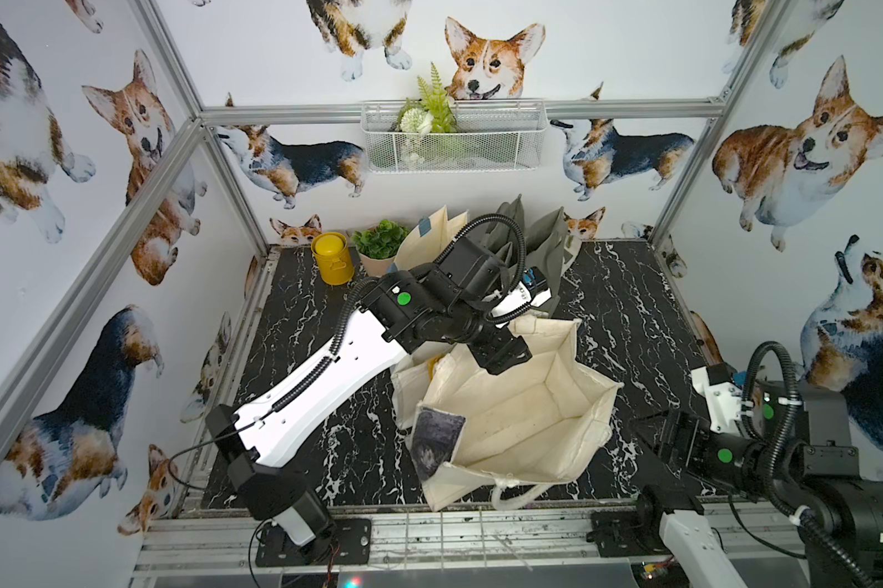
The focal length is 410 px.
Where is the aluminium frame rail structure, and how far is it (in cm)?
(399, 545), 75.8 cm
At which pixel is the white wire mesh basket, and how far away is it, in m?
(446, 140), 0.868 m
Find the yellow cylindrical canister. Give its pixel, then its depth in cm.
(334, 262), 108.1 cm
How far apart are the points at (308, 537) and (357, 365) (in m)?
0.37
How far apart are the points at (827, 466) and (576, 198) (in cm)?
87.9
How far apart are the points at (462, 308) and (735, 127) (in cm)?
86.6
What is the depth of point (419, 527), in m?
0.77
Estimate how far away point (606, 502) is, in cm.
81.0
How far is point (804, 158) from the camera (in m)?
0.78
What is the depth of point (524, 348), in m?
0.56
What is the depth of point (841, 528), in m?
0.34
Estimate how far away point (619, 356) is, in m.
1.00
